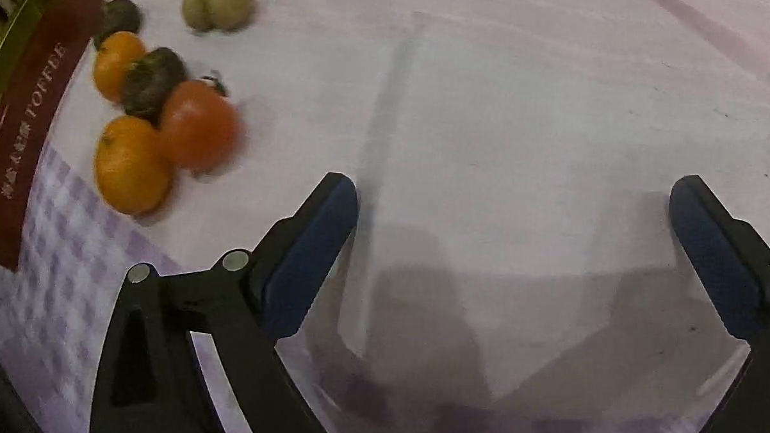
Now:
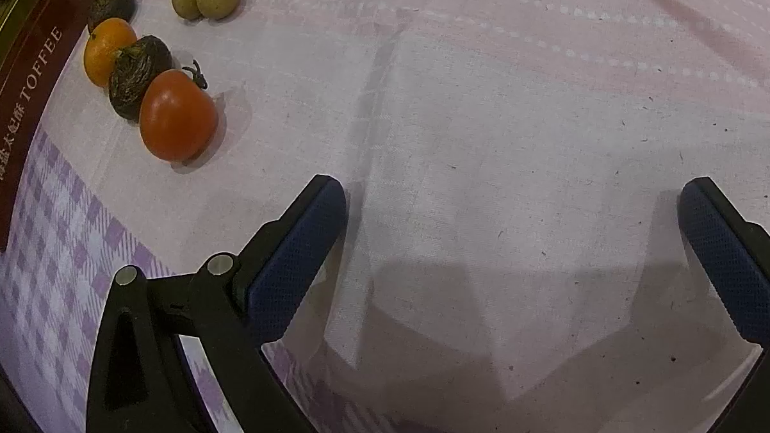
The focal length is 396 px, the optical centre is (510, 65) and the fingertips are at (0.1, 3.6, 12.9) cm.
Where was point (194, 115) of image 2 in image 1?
[218, 123]
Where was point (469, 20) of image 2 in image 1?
[481, 21]
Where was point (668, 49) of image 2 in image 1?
[668, 43]
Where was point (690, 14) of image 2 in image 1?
[688, 10]
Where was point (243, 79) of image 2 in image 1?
[262, 86]
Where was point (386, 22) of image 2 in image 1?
[402, 25]
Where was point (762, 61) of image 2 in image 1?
[757, 52]
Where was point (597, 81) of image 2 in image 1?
[604, 74]
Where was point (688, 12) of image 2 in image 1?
[686, 8]
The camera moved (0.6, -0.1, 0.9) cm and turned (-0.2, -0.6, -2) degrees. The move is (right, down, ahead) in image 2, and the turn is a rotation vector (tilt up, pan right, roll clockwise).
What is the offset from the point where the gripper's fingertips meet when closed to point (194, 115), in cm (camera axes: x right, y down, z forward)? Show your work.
Match in image 1: (218, 123)
Lens distortion: too large to triangulate
Depth by eye: about 10.6 cm
Right of the camera: about -11.1 cm
Down from the camera: about 1.7 cm
From the fingertips = (right, down, depth) - fingertips = (-11.1, 1.7, 10.6) - (0.1, 3.6, 12.9) = (-11.2, -1.9, -2.3) cm
Between the fingers? no
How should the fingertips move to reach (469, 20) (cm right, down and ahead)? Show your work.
Match in image 1: (481, 21)
Lens distortion: small
Corrected for the turn = (481, 21) rotated by (0.2, 0.6, 2) degrees = (487, 19)
Shift in x = 487 - 469 = 18 px
Pixels from centre = 487 - 510 = -23 px
Depth = (focal length * move right - pixels from centre * move ahead) / shift = (396 * 0.6 - (-23) * 0.9) / 18 = (237.6 - (-20.7)) / 18 = 258.3 / 18 = 14.4 cm
Right of the camera = (x - centre x) * depth / focal length = (469 - 510) * 14.4 / 396 = -1.5 cm
Down from the camera = (y - centre y) * depth / focal length = (20 - 65) * 14.4 / 396 = -1.6 cm
From the fingertips = (right, down, depth) - fingertips = (-1.5, -1.6, 14.4) - (0.1, 3.6, 12.9) = (-1.6, -5.2, 1.5) cm
Between the fingers? no
